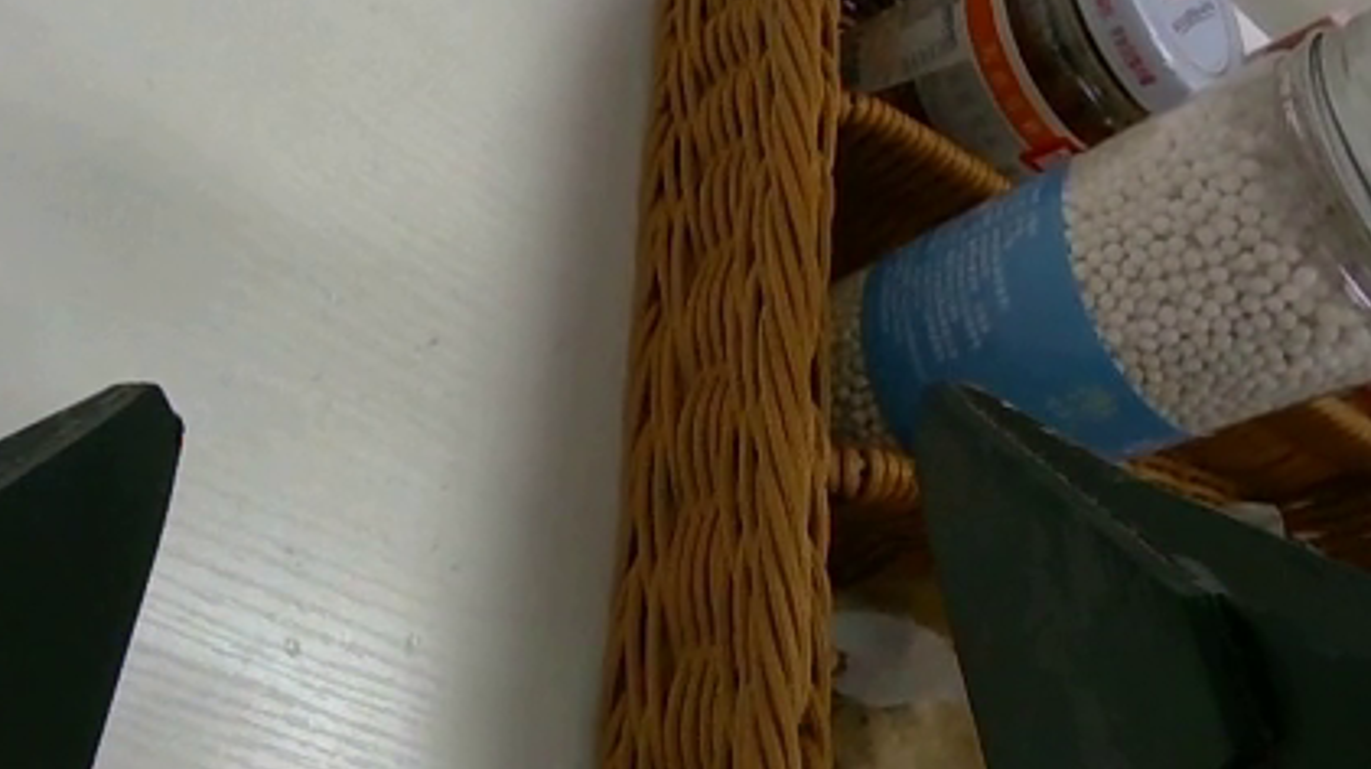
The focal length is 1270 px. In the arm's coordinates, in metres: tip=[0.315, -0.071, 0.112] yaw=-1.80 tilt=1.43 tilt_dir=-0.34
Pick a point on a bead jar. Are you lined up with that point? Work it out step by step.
Bead jar: pixel (1330, 223)
Spot straight below the gripper: (213, 594)
Error right in the picture ≈ 0.117 m
Error up in the picture ≈ 0.045 m
Picture right, in the arm's axes = (cos(yaw), sin(yaw)) = (cos(-1.80), sin(-1.80)) = (-0.227, -0.974)
Picture up, in the arm's axes = (-sin(yaw), cos(yaw)) = (0.974, -0.227)
Move = error right · picture right + error up · picture up = 0.117 · (-0.227, -0.974) + 0.045 · (0.974, -0.227) = (0.017, -0.124) m
Goal = tip + move = (0.315, -0.071) + (0.017, -0.124) = (0.332, -0.195) m
Distance to move = √(0.017² + (-0.124)²) = 0.125 m
Lined up (within 0.02 m)? 0.125 ≥ 0.02, so no
